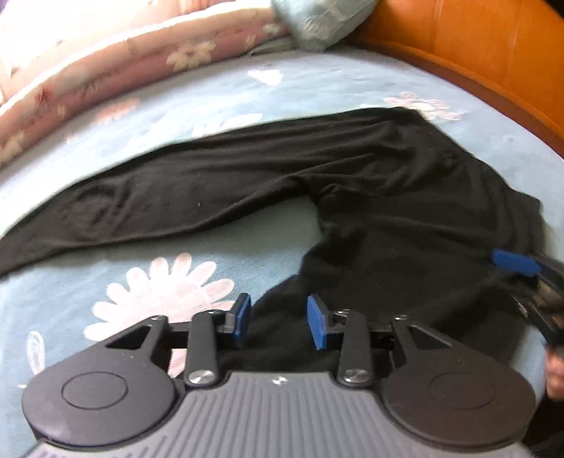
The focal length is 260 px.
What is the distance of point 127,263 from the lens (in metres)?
0.235

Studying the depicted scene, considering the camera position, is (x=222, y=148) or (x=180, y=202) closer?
(x=180, y=202)

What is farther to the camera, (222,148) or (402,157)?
(222,148)

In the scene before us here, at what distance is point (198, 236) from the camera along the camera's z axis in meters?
0.251

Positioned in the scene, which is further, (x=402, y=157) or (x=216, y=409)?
(x=402, y=157)

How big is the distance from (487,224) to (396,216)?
0.122m

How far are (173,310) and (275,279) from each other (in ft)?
0.298

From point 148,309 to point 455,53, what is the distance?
0.932m

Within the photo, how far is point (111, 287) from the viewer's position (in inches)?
8.55

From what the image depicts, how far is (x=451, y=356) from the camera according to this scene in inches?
2.50

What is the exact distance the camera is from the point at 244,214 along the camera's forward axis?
0.858 ft

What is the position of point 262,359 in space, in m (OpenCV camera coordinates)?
(-0.011, 0.084, 0.170)

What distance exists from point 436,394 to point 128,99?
2.688 feet

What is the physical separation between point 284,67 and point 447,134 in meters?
0.460

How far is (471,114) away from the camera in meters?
0.426

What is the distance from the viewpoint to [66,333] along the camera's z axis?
183 mm

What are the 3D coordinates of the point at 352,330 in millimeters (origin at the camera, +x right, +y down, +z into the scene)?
(26, 33, 88)

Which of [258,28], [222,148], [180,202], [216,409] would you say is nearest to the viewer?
[216,409]

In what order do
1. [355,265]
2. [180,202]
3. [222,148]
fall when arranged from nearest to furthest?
[355,265]
[180,202]
[222,148]

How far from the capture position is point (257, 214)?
0.263m

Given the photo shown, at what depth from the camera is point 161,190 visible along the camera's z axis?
0.297m

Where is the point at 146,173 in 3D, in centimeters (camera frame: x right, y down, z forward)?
(-18.3, -9.0, 32.4)

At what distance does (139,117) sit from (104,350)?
55.8 centimetres
